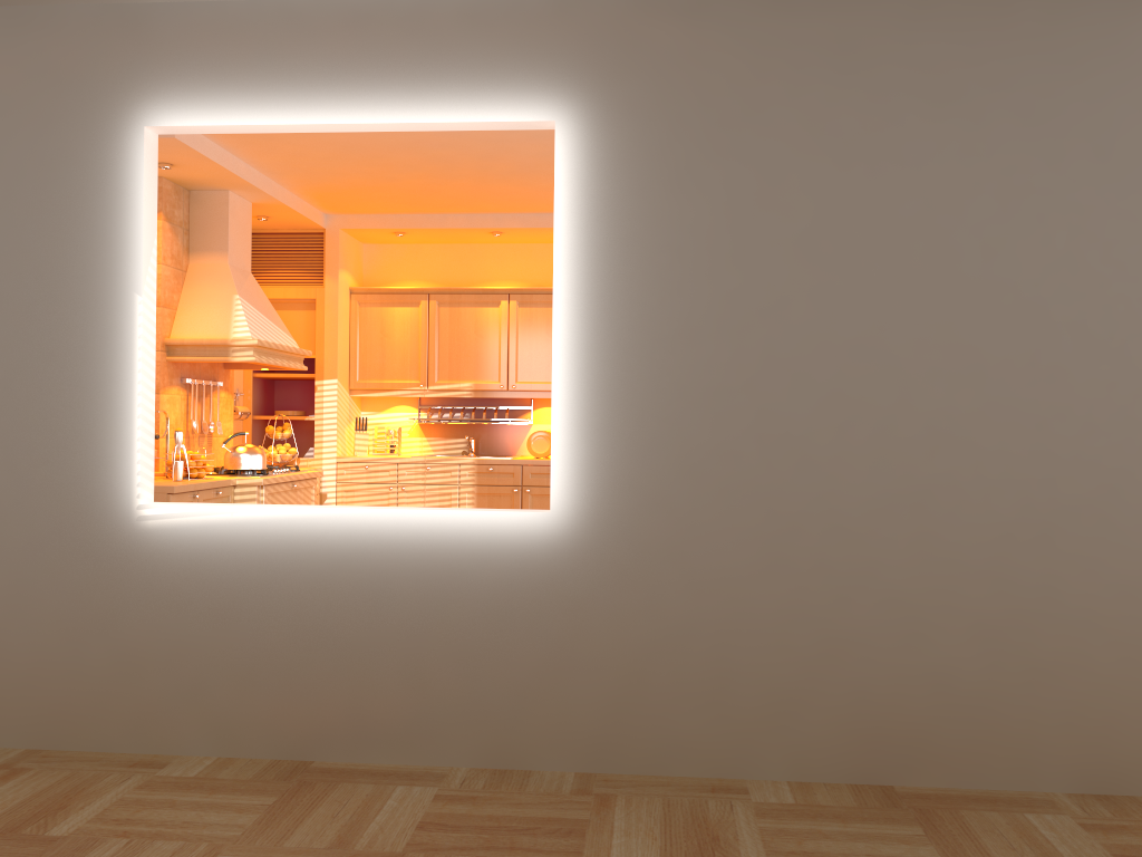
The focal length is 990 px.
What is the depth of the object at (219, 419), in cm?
634.9
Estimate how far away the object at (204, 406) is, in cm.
614.9
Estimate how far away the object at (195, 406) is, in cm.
598.9
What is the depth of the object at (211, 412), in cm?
624.6
